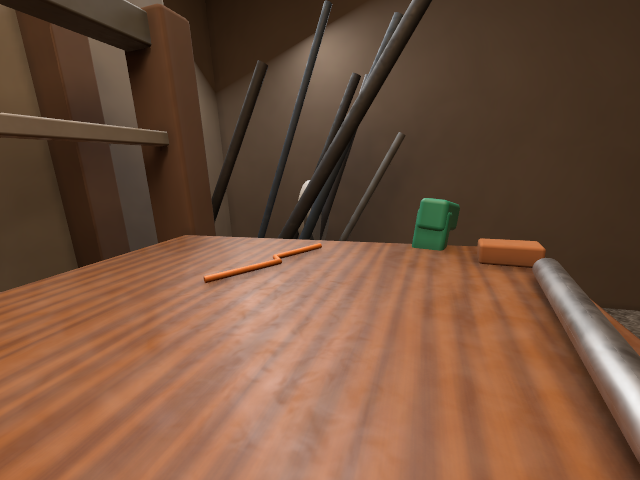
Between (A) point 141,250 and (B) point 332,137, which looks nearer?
(A) point 141,250

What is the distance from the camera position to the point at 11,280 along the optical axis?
1117mm

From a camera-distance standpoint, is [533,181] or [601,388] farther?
[533,181]

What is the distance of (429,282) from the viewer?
0.626m

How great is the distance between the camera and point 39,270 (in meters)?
1.199

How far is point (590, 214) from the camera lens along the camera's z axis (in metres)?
1.964

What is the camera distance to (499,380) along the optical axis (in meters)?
0.342

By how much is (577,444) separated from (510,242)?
0.533 meters

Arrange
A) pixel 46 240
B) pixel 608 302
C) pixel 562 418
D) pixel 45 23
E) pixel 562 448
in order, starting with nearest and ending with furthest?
pixel 562 448 < pixel 562 418 < pixel 45 23 < pixel 46 240 < pixel 608 302

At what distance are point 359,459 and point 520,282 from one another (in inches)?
20.43

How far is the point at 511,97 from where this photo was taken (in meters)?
1.946

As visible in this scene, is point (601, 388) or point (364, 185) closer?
point (601, 388)

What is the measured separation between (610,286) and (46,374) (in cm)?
282.7

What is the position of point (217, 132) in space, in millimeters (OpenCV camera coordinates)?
(-890, -934, 2621)

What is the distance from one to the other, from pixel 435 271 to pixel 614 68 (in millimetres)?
2103

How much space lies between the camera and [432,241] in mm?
854

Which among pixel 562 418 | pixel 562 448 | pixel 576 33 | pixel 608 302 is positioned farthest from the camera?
pixel 608 302

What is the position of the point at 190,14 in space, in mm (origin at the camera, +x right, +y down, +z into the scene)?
(-975, -1698, 2272)

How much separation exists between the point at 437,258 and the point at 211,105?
7.998 feet

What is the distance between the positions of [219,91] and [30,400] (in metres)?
2.703

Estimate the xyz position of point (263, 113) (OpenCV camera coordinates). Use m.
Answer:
(-0.466, -1.044, 2.491)

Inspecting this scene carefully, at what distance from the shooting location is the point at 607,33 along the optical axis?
5.692ft

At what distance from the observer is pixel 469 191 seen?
215.3 cm
